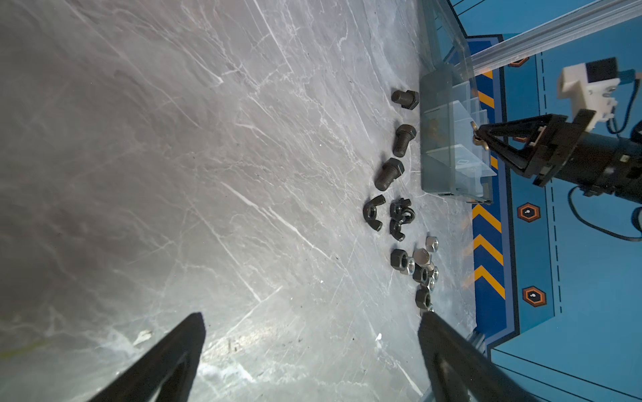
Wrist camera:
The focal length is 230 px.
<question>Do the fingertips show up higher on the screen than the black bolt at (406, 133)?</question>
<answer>no</answer>
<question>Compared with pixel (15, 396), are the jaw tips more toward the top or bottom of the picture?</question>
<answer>top</answer>
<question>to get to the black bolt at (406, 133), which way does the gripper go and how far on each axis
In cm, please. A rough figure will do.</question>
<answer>13 cm right, 2 cm up, 26 cm forward</answer>
